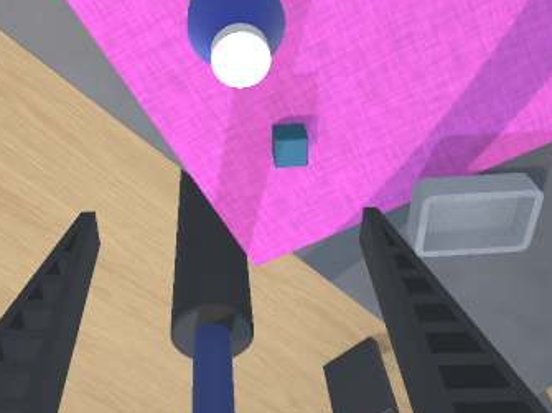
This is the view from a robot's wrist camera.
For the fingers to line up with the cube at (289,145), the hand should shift 2.2 in to the right.
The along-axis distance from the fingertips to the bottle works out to 6.6 in.
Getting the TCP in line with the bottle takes 0.2 in to the right and 0.4 in up.
